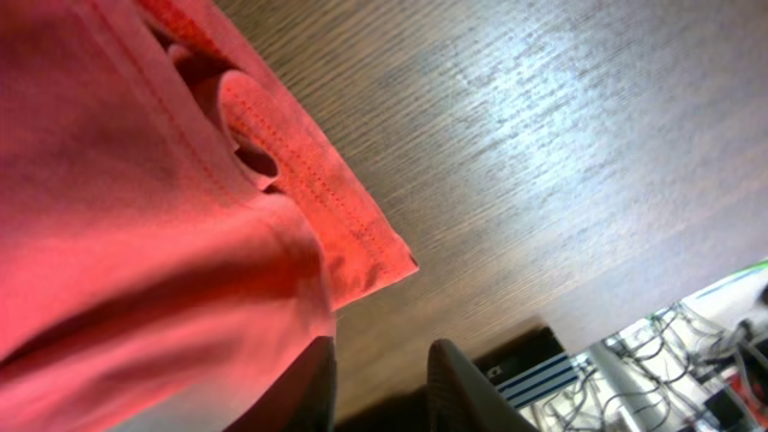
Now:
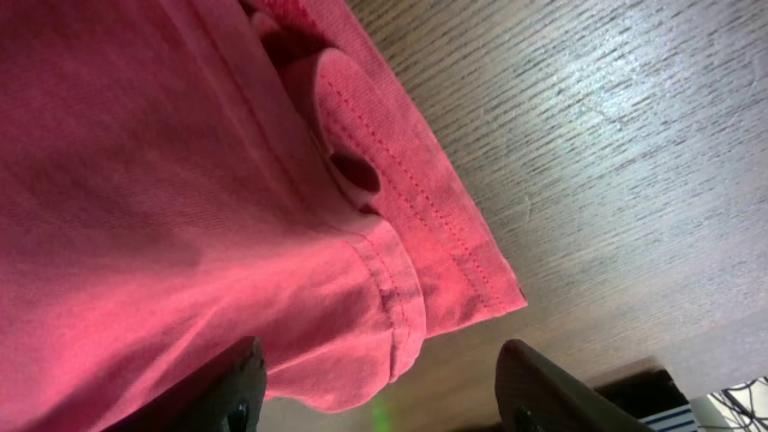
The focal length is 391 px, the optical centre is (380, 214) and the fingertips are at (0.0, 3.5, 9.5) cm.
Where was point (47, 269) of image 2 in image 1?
out of view
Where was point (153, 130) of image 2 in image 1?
[92, 134]
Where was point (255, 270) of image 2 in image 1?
[184, 245]
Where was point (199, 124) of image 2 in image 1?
[130, 128]
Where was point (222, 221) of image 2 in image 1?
[153, 204]
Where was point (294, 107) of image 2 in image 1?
[204, 114]
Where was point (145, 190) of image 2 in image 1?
[88, 181]
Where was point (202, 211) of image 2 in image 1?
[136, 197]
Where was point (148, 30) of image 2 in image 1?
[87, 61]
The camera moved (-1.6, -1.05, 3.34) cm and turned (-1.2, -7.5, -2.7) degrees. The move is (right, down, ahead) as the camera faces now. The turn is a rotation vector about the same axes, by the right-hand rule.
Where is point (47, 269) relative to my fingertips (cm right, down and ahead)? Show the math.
Same point in image 1: out of view, so can't triangulate
Estimated depth: about 11.1 cm
Right of the camera: about -9.6 cm
Down from the camera: about 1.6 cm
Offset = (right, down, depth) - fingertips = (-9.6, 1.6, 11.1) - (0.0, 3.5, 9.5) = (-9.6, -1.9, 1.6) cm
Would the fingertips close on that exact spot? no
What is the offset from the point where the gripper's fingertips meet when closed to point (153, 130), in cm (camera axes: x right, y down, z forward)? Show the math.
Same point in image 1: (92, 134)
Lens distortion: small, but the point shifts too little to triangulate reliably
Estimated depth: about 9.6 cm
Right of the camera = (x - centre x) * depth / focal length = (153 - 380) * 9.6 / 391 = -5.6 cm
Down from the camera = (y - centre y) * depth / focal length = (130 - 214) * 9.6 / 391 = -2.1 cm
Offset = (right, down, depth) - fingertips = (-5.6, -2.1, 9.6) - (0.0, 3.5, 9.5) = (-5.6, -5.6, 0.1) cm
Would the fingertips close on that exact spot? no
